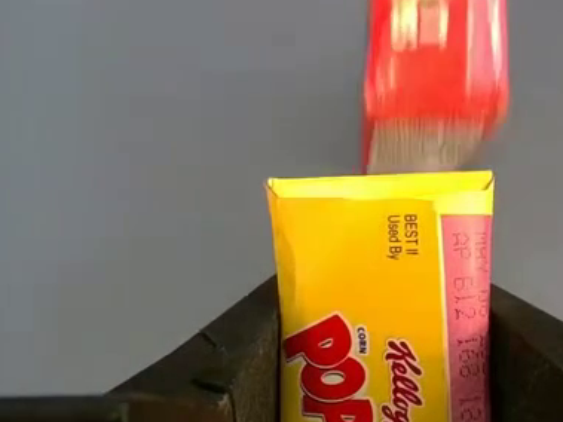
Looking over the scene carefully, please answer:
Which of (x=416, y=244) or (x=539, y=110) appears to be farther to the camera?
(x=539, y=110)

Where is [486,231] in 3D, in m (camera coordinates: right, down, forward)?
(0.034, 0.003, 0.077)

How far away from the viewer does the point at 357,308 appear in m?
0.078

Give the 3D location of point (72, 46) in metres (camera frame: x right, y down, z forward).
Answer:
(-0.125, -0.099, 0.309)

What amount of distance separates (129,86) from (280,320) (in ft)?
0.817

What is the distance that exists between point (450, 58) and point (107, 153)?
8.51 inches

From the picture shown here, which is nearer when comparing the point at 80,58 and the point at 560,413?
the point at 560,413

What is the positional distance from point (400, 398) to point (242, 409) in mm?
27

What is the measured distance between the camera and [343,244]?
79 mm

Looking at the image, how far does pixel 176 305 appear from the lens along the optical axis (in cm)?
27.3

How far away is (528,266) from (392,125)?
0.463 ft

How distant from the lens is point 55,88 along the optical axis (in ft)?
1.006

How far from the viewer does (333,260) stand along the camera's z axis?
0.079 m

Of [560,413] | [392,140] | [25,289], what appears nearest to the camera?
[560,413]

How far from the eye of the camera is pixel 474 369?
7.5cm

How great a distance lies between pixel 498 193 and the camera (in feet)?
0.812

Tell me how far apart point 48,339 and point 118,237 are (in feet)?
0.223

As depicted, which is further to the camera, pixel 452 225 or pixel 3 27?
pixel 3 27

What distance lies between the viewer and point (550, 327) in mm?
73

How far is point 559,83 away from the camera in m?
0.251

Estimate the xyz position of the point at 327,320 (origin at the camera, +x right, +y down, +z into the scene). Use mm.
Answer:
(8, 18, 79)

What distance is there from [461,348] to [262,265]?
19.7 centimetres

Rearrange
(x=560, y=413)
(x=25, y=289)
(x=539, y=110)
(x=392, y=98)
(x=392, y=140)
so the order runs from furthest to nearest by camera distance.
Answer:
1. (x=25, y=289)
2. (x=539, y=110)
3. (x=392, y=140)
4. (x=392, y=98)
5. (x=560, y=413)
